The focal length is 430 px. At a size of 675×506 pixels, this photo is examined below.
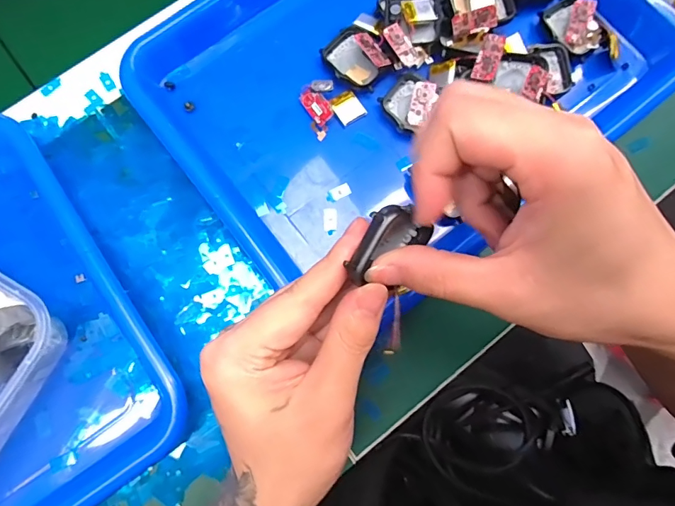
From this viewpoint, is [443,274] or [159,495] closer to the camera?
[443,274]

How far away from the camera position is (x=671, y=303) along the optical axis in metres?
0.161

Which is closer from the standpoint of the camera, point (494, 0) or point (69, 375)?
point (69, 375)

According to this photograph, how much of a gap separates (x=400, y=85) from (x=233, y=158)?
0.128 meters

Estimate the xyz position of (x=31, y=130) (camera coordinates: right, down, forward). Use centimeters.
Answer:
(-21.9, -8.8, 29.7)

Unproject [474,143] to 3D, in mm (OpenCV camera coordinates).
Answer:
(46, -37, 148)

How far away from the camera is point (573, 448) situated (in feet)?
1.388

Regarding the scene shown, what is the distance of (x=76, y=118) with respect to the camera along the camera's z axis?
300 millimetres

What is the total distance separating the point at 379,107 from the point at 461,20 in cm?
8.0

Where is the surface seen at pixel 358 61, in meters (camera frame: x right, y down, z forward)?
(0.015, -0.139, 0.310)

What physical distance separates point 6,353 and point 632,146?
43.7 centimetres

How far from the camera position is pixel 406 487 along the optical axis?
37.2 centimetres

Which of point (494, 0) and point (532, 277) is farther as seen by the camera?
point (494, 0)

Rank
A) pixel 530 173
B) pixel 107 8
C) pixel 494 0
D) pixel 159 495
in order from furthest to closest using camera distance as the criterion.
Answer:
pixel 107 8 > pixel 494 0 > pixel 159 495 > pixel 530 173

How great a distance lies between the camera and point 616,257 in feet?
0.489

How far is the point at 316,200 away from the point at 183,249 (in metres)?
0.096

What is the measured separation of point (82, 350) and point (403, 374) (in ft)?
0.678

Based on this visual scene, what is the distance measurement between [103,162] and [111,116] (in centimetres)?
3.6

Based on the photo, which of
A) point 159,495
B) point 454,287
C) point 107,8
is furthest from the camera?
point 107,8

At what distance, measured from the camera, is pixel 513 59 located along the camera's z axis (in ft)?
0.973

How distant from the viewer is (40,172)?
268 mm

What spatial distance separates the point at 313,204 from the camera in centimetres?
29.1

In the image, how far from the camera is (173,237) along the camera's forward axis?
28.8cm
